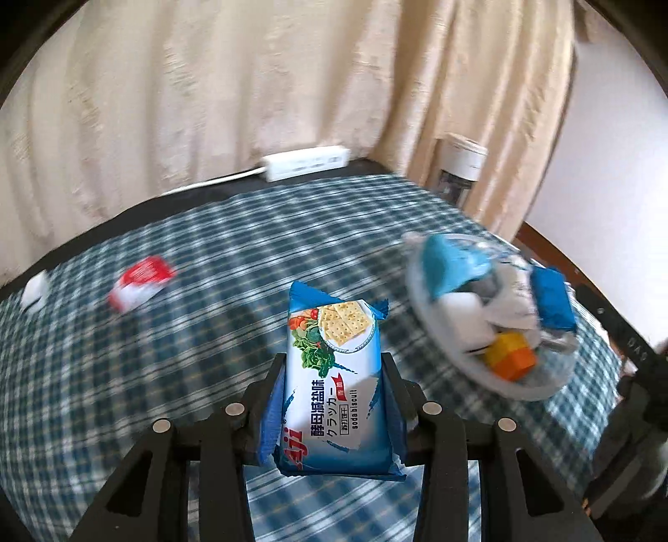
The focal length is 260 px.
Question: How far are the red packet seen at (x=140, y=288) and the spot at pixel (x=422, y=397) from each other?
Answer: ~0.254 metres

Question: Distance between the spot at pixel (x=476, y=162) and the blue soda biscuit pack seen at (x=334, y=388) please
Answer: 0.660 metres or so.

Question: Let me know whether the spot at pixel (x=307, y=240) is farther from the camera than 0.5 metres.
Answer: no

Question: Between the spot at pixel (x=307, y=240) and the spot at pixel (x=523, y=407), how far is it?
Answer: Around 0.302 metres.

